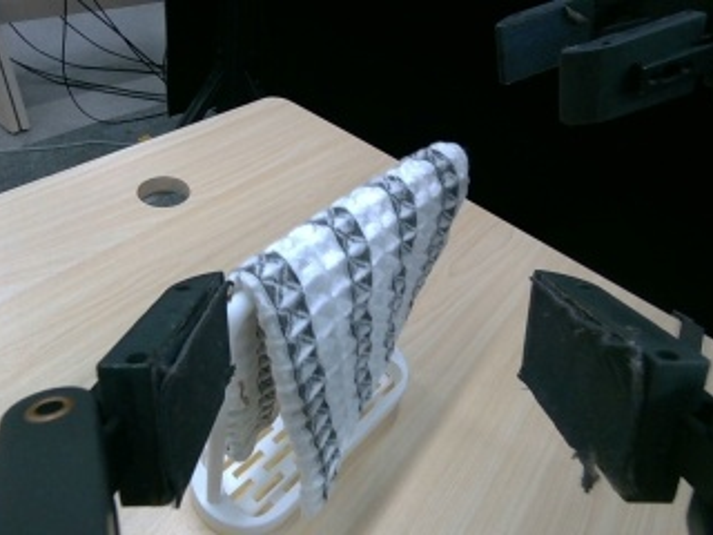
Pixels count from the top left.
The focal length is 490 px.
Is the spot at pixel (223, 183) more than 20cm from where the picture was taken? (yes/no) yes
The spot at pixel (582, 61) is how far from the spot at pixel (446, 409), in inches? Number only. 10.6
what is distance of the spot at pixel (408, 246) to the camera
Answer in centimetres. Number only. 20.7
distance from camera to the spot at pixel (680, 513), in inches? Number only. 13.2
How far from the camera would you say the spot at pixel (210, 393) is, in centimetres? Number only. 8.7
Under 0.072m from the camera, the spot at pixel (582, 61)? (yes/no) no
